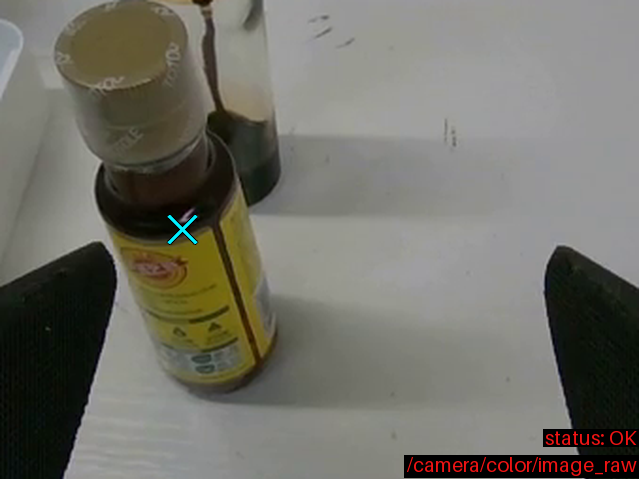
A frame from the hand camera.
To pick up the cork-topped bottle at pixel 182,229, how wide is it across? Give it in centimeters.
3.3
